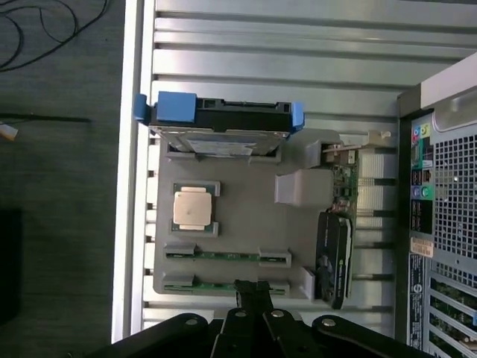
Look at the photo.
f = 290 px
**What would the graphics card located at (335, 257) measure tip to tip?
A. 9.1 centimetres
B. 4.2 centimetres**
A.

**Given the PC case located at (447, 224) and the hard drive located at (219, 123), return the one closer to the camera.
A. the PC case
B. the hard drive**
B.

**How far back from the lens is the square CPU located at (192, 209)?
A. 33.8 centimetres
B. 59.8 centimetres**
A.

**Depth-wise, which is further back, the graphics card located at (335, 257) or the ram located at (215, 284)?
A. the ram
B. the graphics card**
A.

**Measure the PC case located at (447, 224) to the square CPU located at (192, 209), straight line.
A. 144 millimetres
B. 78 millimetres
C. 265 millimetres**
C.

